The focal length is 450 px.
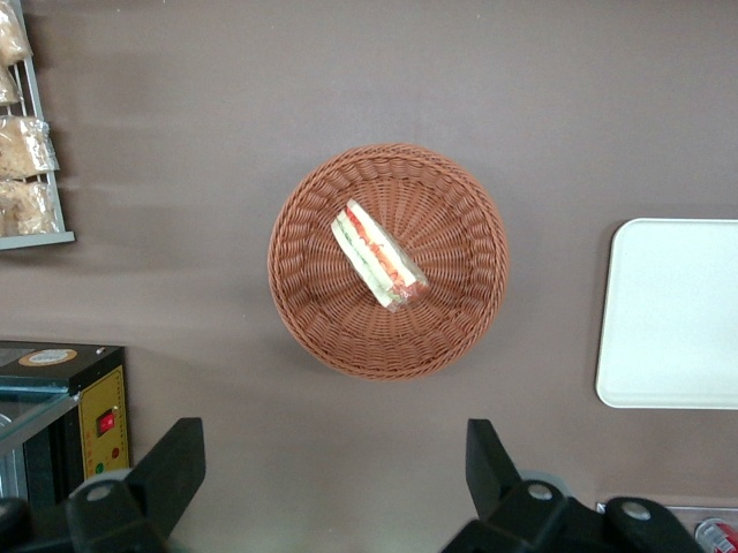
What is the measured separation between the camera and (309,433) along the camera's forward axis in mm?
649

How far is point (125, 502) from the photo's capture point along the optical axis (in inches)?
3.99

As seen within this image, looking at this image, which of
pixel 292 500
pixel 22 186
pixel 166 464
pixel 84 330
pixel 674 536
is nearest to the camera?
pixel 674 536

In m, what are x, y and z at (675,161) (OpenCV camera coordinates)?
(0.390, -0.156, 0.572)

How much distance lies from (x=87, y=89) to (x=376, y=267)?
0.439 metres

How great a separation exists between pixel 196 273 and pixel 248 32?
0.315 metres

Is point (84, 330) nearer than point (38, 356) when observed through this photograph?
No

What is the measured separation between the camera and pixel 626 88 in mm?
557

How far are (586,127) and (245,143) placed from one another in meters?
0.437

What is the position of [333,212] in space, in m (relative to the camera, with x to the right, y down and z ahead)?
(-0.049, -0.090, 0.577)

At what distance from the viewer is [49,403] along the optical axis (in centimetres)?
48.7

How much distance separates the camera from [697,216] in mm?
584

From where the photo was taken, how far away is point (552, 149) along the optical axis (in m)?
0.572

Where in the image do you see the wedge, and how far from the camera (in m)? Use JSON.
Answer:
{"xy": [378, 255], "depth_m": 0.499}

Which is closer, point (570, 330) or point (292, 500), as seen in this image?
point (570, 330)

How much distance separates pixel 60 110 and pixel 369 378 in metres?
0.525

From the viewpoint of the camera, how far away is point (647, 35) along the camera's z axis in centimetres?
54.5

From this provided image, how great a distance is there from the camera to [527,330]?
61.6 cm
